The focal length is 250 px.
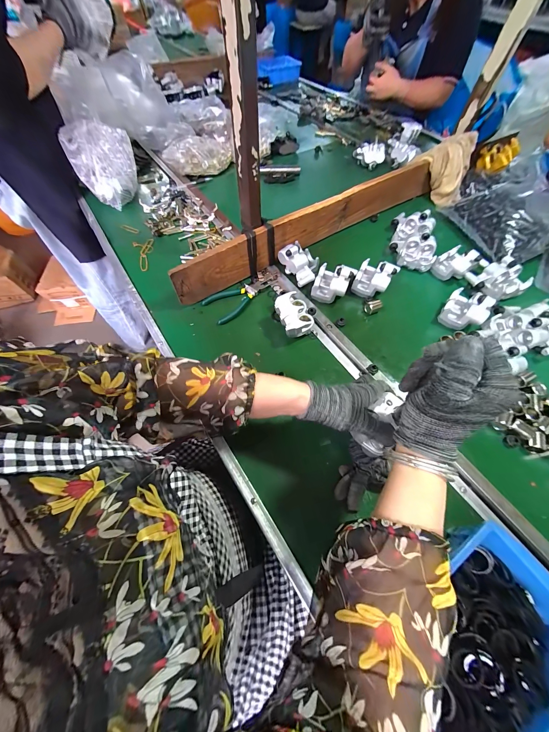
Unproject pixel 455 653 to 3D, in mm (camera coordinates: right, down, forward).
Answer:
(188, 299, 260)

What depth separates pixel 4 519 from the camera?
0.467 ft

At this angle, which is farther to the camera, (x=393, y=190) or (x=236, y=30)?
(x=393, y=190)

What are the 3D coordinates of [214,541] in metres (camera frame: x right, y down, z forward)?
(-0.079, 0.231, 0.330)

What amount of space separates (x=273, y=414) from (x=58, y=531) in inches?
8.54

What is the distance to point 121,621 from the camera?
152 mm

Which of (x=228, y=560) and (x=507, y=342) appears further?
(x=507, y=342)

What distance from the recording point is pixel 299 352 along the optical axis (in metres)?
0.48

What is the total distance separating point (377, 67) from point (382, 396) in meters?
1.28

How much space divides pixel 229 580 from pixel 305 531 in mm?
112

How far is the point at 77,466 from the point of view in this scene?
186 mm

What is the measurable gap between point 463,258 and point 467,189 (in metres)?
0.35

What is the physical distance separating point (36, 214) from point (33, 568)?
0.94 meters

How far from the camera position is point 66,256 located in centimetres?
80.9

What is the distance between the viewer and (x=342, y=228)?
63.8 centimetres

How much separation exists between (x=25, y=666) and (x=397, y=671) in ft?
0.68

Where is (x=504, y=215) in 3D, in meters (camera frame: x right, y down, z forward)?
(0.527, -0.344, 0.573)

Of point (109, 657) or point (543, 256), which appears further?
point (543, 256)

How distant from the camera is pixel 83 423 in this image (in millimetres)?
217

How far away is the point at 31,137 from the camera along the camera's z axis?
56.2cm

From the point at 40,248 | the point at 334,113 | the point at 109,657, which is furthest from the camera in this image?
the point at 40,248

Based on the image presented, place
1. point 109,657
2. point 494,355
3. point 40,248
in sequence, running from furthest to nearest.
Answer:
point 40,248, point 494,355, point 109,657

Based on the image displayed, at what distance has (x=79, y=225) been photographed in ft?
2.44
